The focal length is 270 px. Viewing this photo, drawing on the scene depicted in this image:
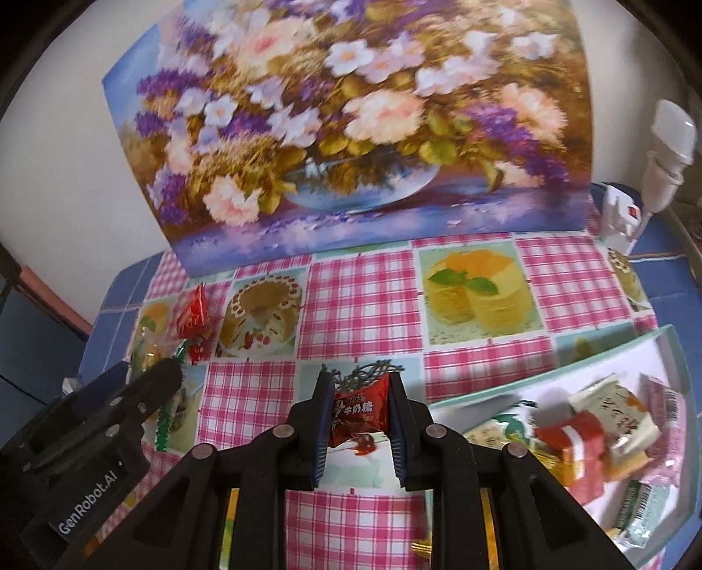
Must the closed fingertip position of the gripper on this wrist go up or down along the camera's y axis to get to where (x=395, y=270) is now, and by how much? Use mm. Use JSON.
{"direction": "up", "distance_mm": 77}

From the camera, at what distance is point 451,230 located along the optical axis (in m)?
0.281

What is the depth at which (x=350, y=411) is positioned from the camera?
0.344 ft

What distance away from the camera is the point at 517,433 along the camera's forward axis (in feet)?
0.489

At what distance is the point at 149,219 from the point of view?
42.0 cm

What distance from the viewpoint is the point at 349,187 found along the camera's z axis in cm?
26.3

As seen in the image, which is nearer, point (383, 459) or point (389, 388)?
point (389, 388)

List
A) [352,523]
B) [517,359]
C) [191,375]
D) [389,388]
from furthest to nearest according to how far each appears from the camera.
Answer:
[191,375] > [517,359] > [352,523] > [389,388]

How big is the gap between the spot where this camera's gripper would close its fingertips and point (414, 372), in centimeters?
10.8

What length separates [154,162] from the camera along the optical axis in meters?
0.243

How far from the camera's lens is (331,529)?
6.59 inches

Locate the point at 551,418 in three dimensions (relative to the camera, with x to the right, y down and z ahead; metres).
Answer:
(0.160, 0.089, 0.164)

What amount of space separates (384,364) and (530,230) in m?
0.232

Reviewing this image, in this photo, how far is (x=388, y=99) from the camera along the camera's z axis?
192mm

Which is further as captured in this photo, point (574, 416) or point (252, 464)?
point (574, 416)

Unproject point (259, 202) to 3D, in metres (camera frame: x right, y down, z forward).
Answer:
(-0.113, -0.125, 0.285)

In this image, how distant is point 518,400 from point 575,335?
9.1 cm

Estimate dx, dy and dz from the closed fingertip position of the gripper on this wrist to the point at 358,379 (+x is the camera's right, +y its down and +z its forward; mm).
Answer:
(1, 26, 105)

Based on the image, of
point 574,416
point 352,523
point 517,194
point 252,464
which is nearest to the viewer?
point 252,464

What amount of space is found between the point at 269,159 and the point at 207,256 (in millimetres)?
182

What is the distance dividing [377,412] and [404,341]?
0.469ft

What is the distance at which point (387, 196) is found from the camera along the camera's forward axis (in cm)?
26.5

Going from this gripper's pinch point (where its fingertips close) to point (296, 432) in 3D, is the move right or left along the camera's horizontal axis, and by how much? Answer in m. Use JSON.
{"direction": "left", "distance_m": 0.020}

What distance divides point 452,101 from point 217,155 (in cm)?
25.5

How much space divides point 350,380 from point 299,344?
0.068 meters

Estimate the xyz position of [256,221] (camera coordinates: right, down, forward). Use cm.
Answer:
(-12.1, -10.7, 30.4)

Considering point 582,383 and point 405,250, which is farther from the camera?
point 405,250
